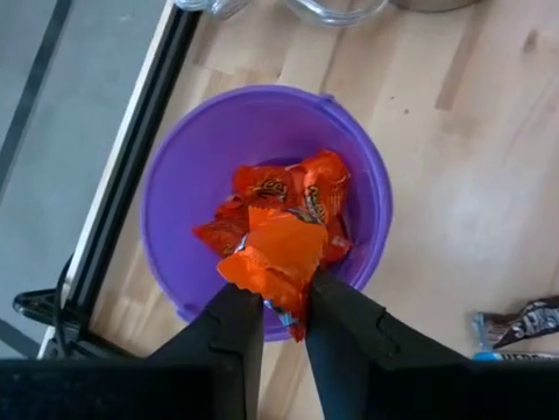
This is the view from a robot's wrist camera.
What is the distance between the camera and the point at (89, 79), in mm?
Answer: around 1391 millimetres
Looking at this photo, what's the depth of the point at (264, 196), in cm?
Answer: around 31.3 centimetres
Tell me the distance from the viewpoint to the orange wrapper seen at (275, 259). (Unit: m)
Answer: around 0.093 metres
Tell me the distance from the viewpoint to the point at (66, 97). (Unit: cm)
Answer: around 141.0 centimetres
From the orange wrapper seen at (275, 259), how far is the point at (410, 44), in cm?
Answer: around 29.2 centimetres
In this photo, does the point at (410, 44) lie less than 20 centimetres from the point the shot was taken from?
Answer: no
